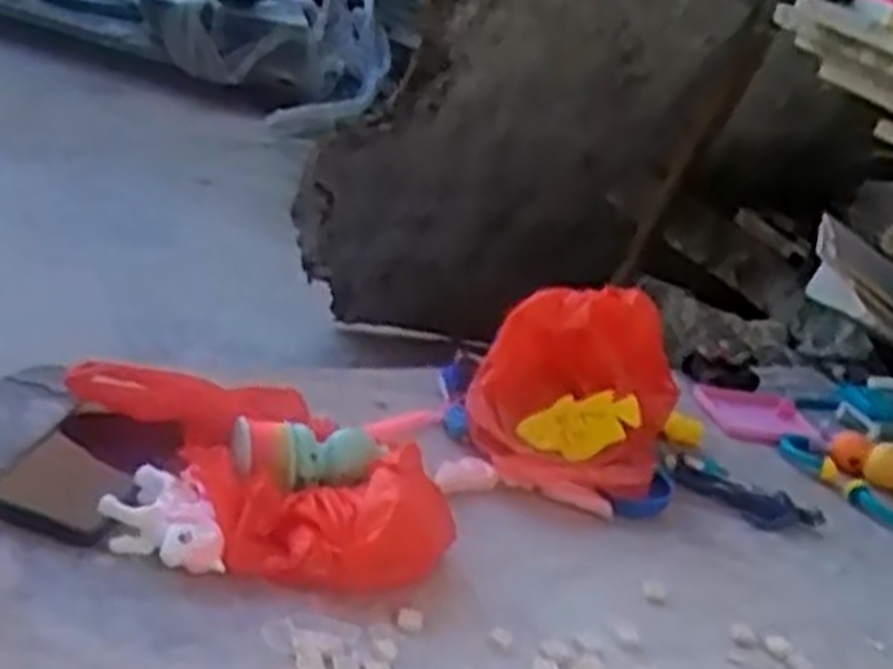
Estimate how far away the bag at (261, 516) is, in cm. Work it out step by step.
Opposite edges: (75, 398), (421, 454)
True size ≈ 24.8 cm
Size in the image = √((421 − 75)² + (454 − 398)²) = 351 px
Focal length ≈ 1100 px
Depth = focal length × true size ÷ size in the image = 1100 × 24.8 ÷ 351 = 77.7 cm
